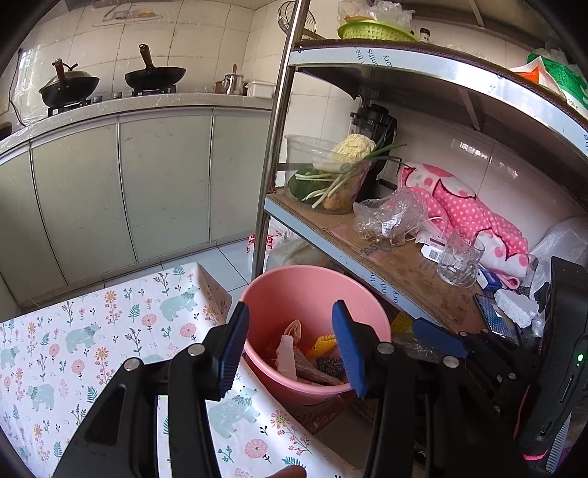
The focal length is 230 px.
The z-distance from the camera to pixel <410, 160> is 61.9 centimeters.
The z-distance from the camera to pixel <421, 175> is 55.3 centimeters.
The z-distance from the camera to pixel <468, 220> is 44.4 centimeters.
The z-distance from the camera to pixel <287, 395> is 25.9 centimeters.
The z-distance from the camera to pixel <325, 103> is 80.2 centimeters.
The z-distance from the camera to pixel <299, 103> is 90.4 centimeters.
